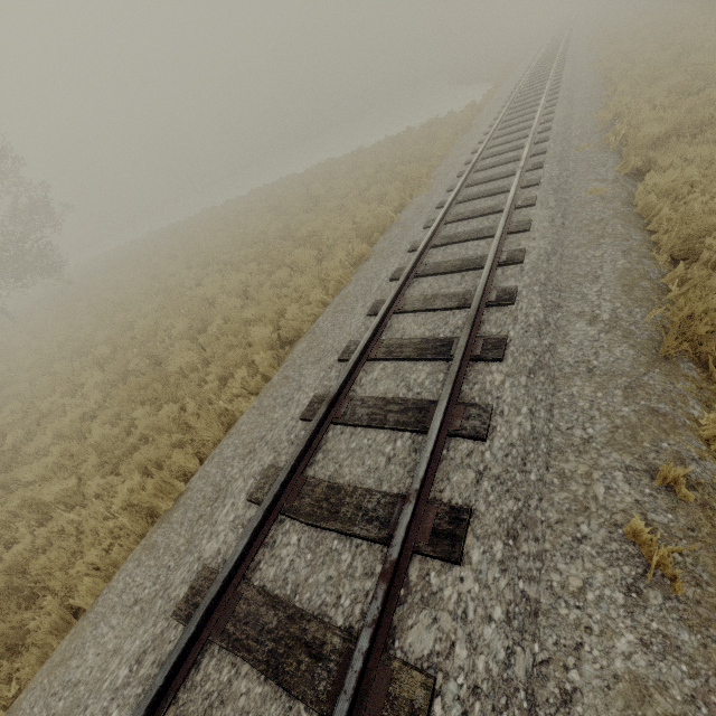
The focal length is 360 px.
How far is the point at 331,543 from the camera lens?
343cm

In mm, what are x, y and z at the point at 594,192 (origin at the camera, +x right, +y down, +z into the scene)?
(4867, -3394, 7363)

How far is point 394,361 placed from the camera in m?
5.23

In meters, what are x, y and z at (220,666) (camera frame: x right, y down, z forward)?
(-1.14, 2.55, 2.97)

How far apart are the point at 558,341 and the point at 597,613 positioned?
3009 millimetres

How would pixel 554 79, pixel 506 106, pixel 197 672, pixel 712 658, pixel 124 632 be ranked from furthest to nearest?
pixel 554 79, pixel 506 106, pixel 124 632, pixel 197 672, pixel 712 658

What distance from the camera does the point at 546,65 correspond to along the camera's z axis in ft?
75.0

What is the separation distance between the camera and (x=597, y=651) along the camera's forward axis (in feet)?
7.70

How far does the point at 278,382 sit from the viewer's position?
20.6 feet

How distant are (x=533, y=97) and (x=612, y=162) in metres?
11.4

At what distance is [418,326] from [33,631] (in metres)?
6.41

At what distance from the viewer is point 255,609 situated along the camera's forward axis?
10.4 ft

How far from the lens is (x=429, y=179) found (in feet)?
42.4

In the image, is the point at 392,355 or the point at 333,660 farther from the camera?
the point at 392,355

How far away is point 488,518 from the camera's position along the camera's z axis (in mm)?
3090

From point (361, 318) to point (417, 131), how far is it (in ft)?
72.8

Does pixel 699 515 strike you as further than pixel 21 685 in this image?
No

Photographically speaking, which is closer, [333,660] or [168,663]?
[333,660]

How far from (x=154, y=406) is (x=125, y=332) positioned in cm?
584

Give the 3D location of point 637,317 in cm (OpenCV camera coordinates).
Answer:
(349, -51, 447)

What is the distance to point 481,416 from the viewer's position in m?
3.86

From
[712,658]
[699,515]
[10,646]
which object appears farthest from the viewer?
[10,646]
